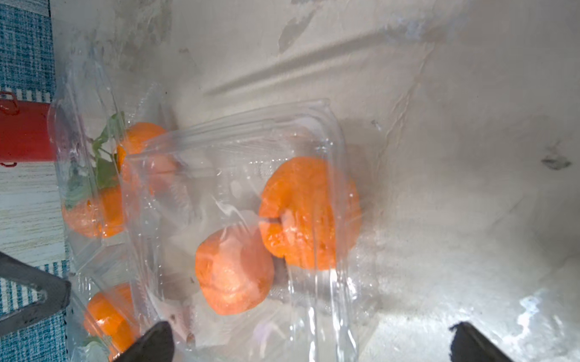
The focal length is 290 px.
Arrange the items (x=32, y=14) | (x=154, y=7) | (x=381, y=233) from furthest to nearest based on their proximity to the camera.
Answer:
1. (x=32, y=14)
2. (x=154, y=7)
3. (x=381, y=233)

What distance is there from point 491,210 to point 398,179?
4.5cm

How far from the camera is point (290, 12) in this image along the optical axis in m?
0.19

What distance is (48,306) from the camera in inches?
7.66

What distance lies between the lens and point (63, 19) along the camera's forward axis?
0.51 meters

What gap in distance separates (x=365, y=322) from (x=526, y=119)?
0.426 ft

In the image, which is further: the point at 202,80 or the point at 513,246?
the point at 202,80

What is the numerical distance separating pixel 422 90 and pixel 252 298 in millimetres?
161

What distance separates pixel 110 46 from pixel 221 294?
353 mm

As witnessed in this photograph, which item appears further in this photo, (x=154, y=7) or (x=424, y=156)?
(x=154, y=7)

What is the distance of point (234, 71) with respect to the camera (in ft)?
0.76

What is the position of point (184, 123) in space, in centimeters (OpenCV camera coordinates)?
(-10.0, -5.2, 28.6)

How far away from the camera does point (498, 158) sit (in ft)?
0.39

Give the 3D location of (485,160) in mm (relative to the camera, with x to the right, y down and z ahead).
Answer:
(89, -9, 123)

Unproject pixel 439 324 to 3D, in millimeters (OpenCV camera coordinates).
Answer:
(77, 69, 142)

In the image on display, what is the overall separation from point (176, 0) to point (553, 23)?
0.29 meters

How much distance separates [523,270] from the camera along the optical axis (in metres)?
0.12

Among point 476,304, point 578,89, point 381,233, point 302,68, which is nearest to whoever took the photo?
point 578,89

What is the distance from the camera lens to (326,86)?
176mm

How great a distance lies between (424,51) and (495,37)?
0.099 ft

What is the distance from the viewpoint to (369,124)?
0.16 metres

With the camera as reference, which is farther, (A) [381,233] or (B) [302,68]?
(B) [302,68]

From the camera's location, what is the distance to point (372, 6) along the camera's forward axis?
15.3cm
